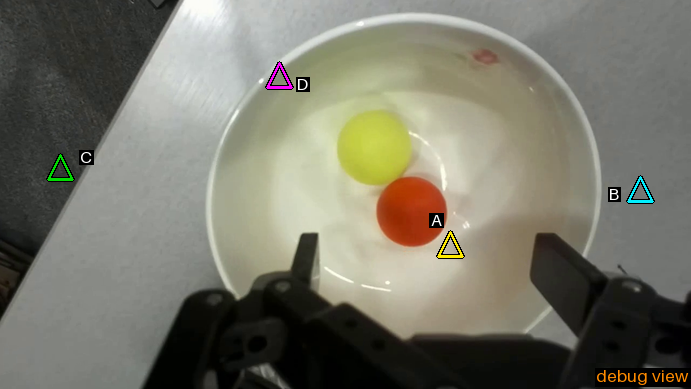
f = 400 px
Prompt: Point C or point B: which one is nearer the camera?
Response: point B

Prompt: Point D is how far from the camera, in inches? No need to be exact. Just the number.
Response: 6

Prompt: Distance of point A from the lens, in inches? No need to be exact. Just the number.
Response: 10

